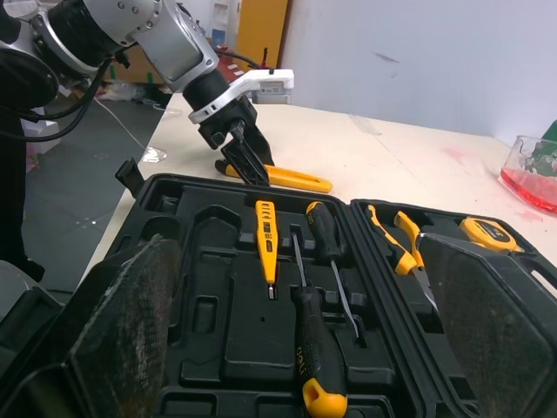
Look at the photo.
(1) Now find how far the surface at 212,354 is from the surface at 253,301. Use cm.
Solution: 4.2 cm
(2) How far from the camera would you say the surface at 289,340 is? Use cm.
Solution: 20.3 cm
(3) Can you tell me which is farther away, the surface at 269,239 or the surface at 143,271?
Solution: The surface at 269,239
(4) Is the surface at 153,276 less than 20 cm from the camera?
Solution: Yes
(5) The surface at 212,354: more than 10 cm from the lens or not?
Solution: Yes
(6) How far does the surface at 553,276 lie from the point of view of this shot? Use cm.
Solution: 30.7 cm
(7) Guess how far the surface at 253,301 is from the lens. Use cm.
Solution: 22.3 cm
